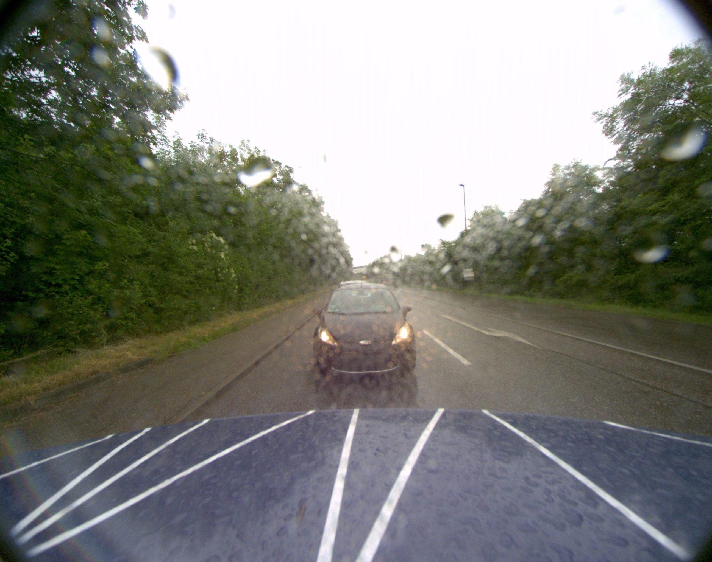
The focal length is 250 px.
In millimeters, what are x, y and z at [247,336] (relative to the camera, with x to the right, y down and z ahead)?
(-3583, 1700, 8143)

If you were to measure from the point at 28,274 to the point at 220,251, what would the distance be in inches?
217

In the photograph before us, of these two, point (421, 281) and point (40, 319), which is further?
point (421, 281)

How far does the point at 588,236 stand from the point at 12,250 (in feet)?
59.5

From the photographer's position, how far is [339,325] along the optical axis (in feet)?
13.9

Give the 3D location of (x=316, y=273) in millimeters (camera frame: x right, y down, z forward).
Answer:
(-4775, -1237, 29508)

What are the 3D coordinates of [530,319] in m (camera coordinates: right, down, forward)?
(6.31, 1.29, 9.13)

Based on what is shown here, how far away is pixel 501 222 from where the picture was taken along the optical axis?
61.3 feet

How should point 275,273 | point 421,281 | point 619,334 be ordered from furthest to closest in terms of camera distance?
point 421,281 > point 275,273 > point 619,334

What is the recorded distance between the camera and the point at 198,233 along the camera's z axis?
29.3 ft

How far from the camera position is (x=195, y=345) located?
22.3 ft

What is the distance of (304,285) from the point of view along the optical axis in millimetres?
24064

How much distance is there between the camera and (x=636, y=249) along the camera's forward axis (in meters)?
10.6

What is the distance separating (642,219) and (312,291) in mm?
25114

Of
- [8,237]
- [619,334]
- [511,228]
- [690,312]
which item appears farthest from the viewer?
[511,228]

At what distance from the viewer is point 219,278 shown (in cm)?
954

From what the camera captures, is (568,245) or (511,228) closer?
(568,245)

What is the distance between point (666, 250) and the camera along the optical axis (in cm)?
831

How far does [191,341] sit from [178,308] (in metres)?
1.04

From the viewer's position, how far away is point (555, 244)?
14162mm

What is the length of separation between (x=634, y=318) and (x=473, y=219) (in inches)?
825

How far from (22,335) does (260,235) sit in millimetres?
13101
